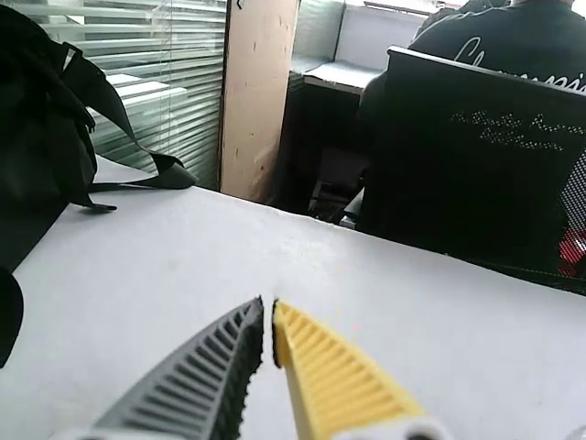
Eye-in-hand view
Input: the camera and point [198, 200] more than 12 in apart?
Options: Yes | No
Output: Yes
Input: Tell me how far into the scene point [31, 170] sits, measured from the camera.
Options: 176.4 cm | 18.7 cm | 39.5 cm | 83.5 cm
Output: 39.5 cm
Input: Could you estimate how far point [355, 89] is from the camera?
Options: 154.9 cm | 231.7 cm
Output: 154.9 cm
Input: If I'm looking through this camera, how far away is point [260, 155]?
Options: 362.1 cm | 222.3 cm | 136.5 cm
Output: 136.5 cm
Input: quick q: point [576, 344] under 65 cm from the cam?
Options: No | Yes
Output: Yes
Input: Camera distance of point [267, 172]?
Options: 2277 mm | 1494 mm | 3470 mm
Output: 1494 mm
